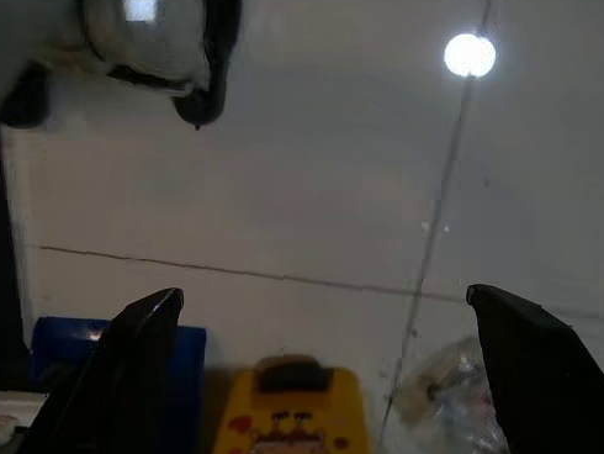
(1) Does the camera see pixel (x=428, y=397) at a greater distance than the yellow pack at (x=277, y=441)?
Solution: yes
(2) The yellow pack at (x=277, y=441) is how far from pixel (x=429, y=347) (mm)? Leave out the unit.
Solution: 254
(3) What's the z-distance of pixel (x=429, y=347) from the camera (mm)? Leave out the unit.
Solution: 719
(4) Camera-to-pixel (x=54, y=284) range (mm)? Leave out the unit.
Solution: 697
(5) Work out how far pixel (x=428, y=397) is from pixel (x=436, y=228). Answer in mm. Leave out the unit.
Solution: 245
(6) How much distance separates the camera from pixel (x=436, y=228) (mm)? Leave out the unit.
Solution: 661
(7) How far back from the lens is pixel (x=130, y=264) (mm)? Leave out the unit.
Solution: 683
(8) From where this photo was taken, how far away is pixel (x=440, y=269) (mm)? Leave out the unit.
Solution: 680
